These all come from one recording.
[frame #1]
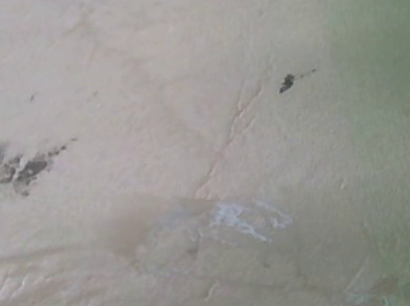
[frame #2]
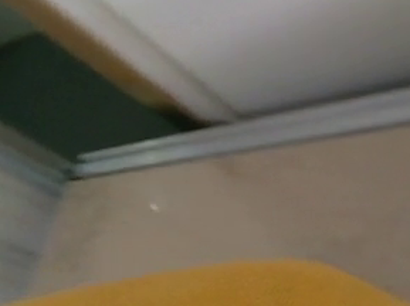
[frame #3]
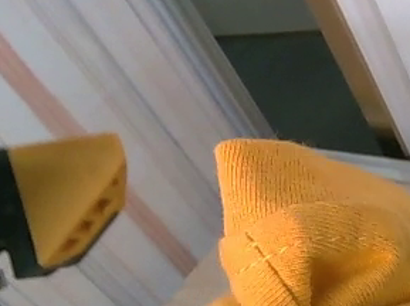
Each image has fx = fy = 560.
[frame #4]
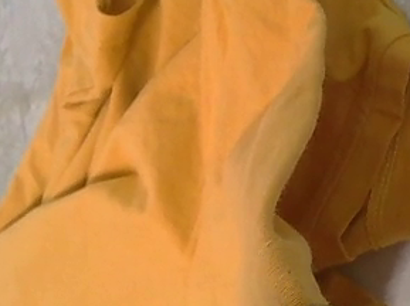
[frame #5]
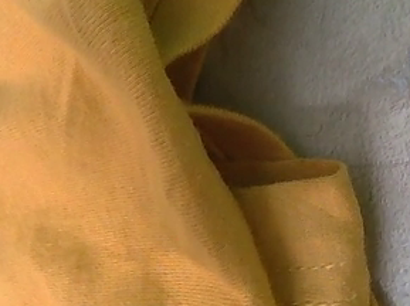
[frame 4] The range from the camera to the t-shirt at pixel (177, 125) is 0.29 m.
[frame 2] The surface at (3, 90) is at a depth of 3.42 m.
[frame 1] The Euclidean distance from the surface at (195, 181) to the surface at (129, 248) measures 0.03 m.
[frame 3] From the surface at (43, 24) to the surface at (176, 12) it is 0.19 m.
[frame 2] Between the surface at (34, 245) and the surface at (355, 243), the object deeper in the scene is the surface at (34, 245).
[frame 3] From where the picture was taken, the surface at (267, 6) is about 3.10 m away.
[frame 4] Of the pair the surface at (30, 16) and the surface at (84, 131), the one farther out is the surface at (30, 16).
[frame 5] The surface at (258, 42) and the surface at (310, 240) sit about 0.04 m from each other.
